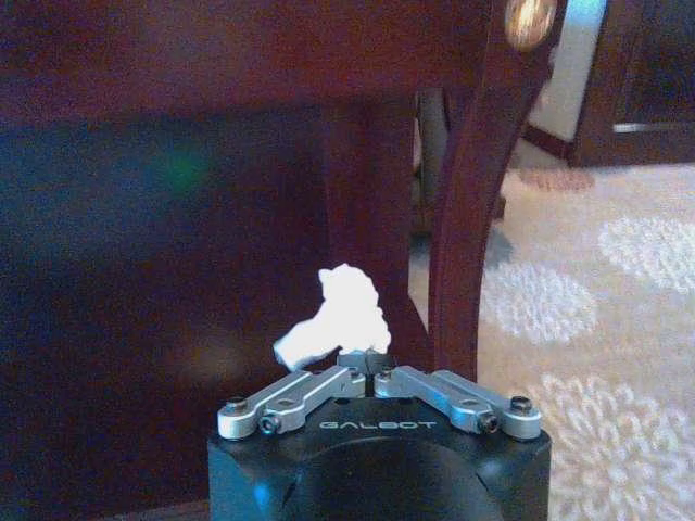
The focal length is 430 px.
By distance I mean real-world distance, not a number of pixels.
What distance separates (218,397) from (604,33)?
72.69 inches

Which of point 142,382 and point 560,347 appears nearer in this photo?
point 142,382

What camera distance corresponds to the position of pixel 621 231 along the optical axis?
55.72 inches

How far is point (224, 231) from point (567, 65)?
5.806 feet

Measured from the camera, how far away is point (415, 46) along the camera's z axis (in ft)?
1.180

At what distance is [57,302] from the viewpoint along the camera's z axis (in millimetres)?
758

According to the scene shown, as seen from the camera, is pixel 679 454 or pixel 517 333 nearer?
pixel 679 454

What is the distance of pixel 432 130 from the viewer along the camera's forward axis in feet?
3.801

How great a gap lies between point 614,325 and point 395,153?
2.332 feet

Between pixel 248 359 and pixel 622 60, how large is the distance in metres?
1.783

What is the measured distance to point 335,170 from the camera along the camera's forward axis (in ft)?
2.828

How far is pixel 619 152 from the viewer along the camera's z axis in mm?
1826

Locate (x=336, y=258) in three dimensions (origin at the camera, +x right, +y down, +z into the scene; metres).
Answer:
(-0.015, -0.010, 0.950)

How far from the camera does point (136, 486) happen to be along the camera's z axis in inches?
28.64

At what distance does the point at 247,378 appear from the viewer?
0.897m

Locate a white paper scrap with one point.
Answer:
(335, 315)

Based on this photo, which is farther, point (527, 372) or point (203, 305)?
point (527, 372)

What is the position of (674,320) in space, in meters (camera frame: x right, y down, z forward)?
(0.834, 0.145, 1.059)
